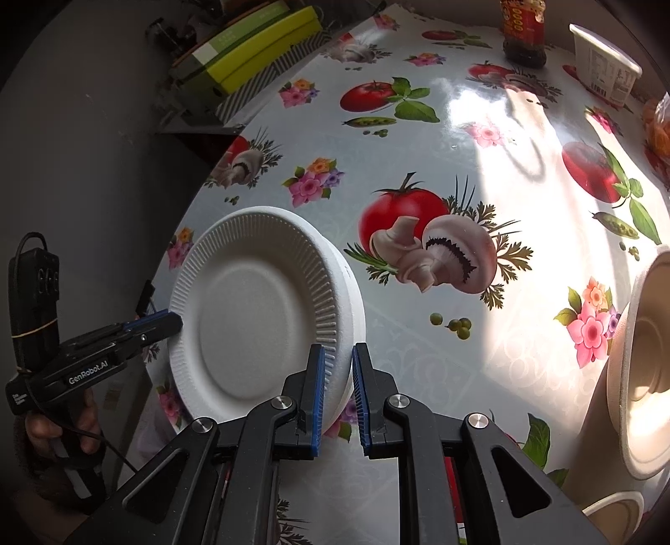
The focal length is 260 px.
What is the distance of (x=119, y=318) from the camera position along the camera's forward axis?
0.855 meters

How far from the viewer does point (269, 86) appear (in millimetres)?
362

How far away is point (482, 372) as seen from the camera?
0.403 feet

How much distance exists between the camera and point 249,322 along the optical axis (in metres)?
0.170

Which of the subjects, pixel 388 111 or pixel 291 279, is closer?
pixel 291 279

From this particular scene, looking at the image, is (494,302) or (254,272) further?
(254,272)

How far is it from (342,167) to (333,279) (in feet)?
0.416

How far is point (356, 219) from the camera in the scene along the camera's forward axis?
18.7 centimetres

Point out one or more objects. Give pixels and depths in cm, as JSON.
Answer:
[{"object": "table", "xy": [418, 138], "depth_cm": 19.0}]

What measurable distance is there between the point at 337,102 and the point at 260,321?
26.1cm

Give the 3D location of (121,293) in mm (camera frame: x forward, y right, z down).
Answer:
(831, -919, 38)

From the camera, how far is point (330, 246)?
147 mm

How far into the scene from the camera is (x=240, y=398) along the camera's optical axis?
0.532 feet

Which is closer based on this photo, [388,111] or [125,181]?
[388,111]

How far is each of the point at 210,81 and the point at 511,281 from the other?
0.510m

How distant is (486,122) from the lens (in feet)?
0.554

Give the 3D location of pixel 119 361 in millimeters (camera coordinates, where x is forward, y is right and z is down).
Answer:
(124, -146, 52)
